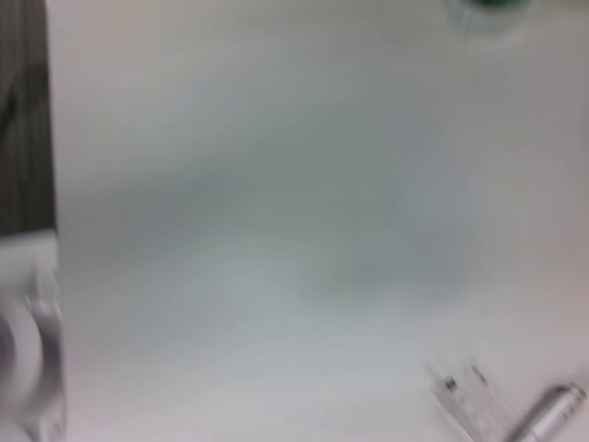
Prompt: What distance is point (498, 28) from the camera at? Report lengths in meters. Just the number.
Response: 0.38

Prompt: Need depth of point (128, 183) from the camera. Report lengths in meters. Just the number.
Response: 0.35

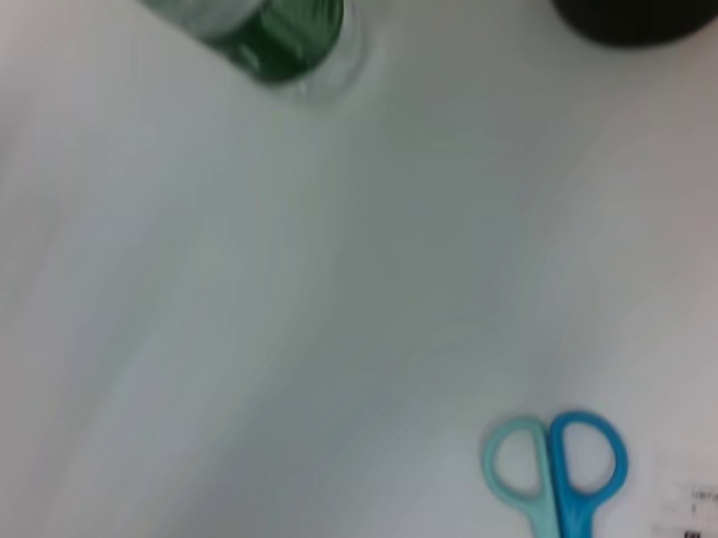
Prompt: What distance is point (589, 159) from the camera at? Report lengths in meters. Just the number.
Response: 0.34

Prompt: Need depth of point (281, 143) from the camera. Report lengths in meters. Just the number.
Response: 0.41

